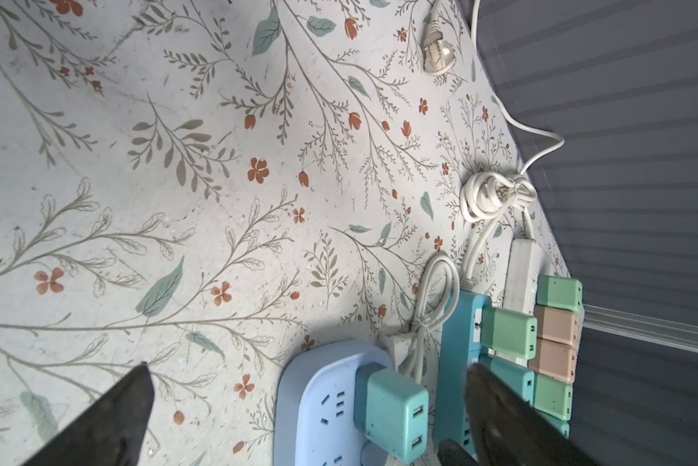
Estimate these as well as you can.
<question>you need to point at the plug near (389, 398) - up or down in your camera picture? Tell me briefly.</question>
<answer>Direction: down.</answer>
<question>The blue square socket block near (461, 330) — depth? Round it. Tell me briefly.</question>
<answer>Close to 35 cm.</answer>
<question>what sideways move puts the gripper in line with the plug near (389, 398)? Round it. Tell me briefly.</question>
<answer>Estimate: 5 cm to the right.</answer>
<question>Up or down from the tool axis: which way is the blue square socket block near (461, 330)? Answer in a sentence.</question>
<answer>For pointing at the blue square socket block near (461, 330), the required vertical shift in gripper coordinates is down.</answer>
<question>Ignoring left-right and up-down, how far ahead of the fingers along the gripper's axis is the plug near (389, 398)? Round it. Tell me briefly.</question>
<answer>Looks like 7 cm.</answer>
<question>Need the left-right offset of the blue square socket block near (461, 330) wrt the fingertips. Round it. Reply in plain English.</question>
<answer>17 cm to the right to line up with the blue square socket block near (461, 330).</answer>
